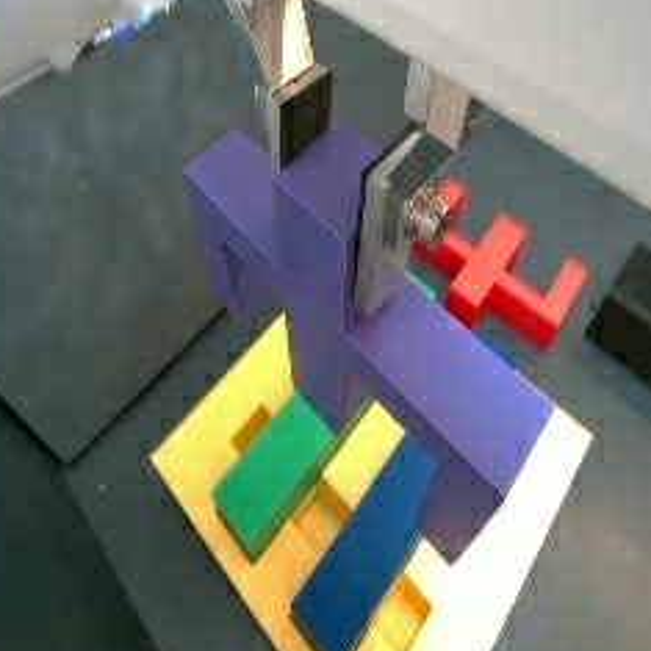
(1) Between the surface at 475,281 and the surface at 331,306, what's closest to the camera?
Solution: The surface at 331,306
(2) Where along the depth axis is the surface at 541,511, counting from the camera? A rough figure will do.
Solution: 12 inches
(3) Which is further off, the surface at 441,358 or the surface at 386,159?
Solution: The surface at 441,358
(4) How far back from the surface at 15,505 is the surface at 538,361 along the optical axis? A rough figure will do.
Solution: 5 inches
